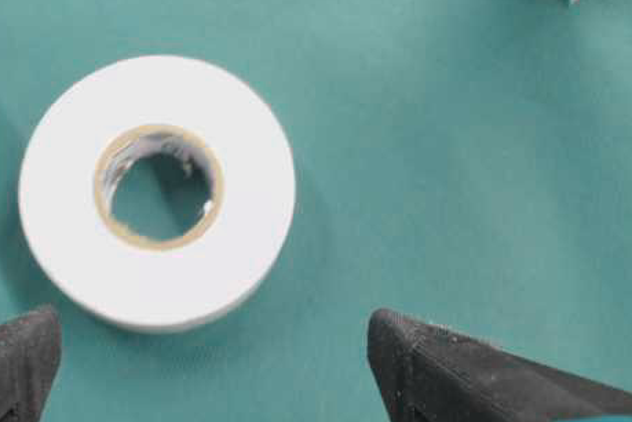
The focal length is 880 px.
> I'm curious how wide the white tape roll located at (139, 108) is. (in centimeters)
Probably around 7.6 cm.
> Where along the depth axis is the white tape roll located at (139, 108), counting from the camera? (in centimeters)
The depth is 24.6 cm.
